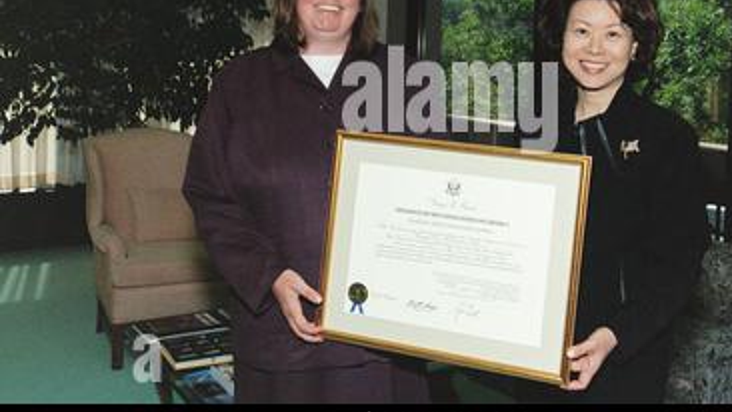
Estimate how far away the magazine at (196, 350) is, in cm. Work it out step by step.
Opposite edges: (161, 355), (232, 345)
Real size ≈ 24.5 cm
Size in the image = √((232 - 161)² + (355 - 345)²) = 72 px
Focal length ≈ 830 px
Depth = focal length · real size / size in the image = 830 · 24.5 / 72 = 282.4 cm
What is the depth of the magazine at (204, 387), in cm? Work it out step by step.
Opposite edges: (173, 384), (234, 385)
Real size ≈ 18.5 cm
Size in the image = √((234 - 173)² + (385 - 384)²) = 61 px
Depth = focal length · real size / size in the image = 830 · 18.5 / 61 = 251.7 cm
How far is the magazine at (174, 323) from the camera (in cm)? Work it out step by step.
Opposite edges: (132, 332), (228, 317)
Real size ≈ 36.7 cm
Size in the image = √((228 - 132)² + (332 - 317)²) = 97 px
Depth = focal length · real size / size in the image = 830 · 36.7 / 97 = 314.0 cm
